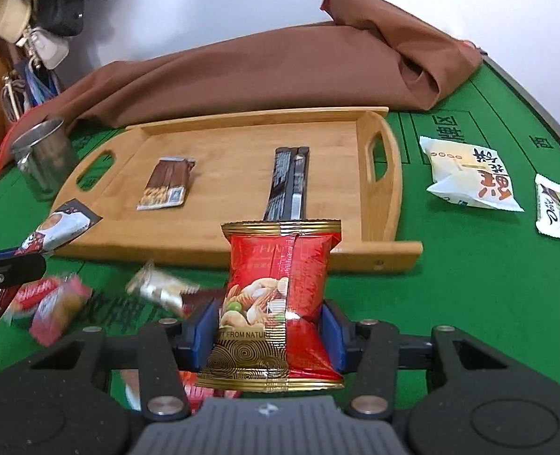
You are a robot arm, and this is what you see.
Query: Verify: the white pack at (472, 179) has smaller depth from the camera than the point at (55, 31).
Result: Yes
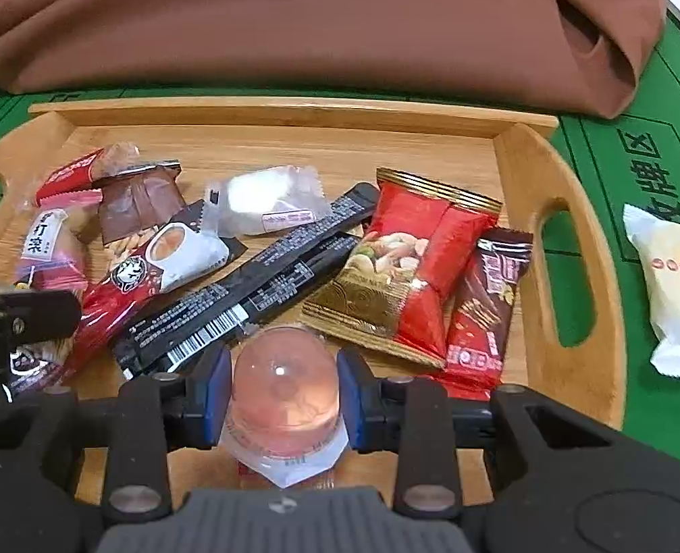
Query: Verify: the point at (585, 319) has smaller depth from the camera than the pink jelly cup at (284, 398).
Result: No
